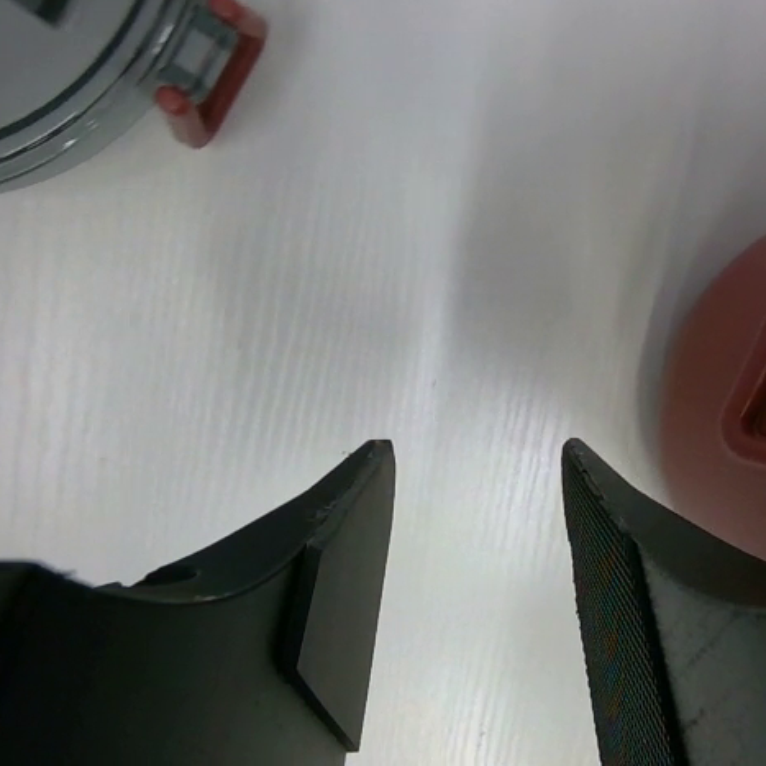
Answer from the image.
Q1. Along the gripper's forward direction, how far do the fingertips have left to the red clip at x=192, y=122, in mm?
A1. 64

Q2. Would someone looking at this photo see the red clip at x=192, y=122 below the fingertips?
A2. no

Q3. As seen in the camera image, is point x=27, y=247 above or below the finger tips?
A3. above

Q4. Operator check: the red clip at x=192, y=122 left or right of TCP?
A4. left

